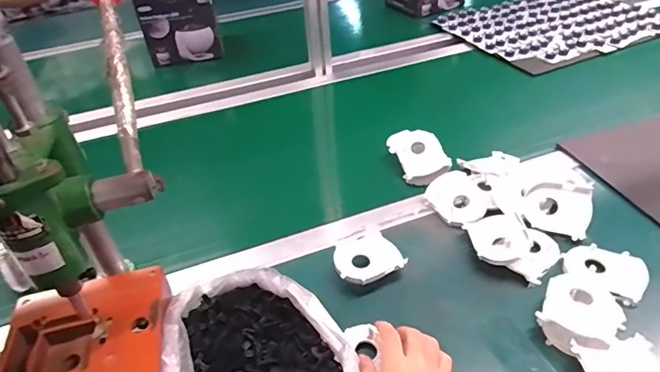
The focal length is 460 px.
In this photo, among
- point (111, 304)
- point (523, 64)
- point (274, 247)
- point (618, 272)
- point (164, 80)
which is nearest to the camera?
point (111, 304)

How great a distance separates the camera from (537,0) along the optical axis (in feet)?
3.843

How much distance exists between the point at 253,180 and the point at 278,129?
16.2 centimetres

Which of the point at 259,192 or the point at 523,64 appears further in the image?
the point at 259,192

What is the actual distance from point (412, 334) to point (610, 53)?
831 mm

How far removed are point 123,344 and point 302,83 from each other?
68.7 cm

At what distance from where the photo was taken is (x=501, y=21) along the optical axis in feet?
3.599

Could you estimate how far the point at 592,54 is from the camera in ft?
3.155

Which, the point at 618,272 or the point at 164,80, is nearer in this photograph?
the point at 618,272

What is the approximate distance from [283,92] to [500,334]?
0.675 m

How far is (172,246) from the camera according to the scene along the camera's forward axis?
1.161 m

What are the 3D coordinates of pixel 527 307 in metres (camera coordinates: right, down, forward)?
(0.222, 0.136, 0.522)

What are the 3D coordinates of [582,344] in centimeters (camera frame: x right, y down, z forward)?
(25.3, 15.8, 46.6)

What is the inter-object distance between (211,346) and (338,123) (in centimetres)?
70.0

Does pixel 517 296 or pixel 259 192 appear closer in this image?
pixel 517 296

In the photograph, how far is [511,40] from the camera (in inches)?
40.04

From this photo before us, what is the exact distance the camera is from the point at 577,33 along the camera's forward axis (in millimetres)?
1018

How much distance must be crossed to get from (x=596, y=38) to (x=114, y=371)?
42.67 inches

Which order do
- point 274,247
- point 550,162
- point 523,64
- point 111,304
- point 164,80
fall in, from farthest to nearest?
point 164,80 > point 523,64 > point 550,162 > point 274,247 > point 111,304

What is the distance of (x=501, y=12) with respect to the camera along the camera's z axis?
3.731 feet

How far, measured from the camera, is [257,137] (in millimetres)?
1058

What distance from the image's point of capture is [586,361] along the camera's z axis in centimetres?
44.6

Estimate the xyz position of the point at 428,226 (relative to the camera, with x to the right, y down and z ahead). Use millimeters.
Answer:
(133, 55, 623)
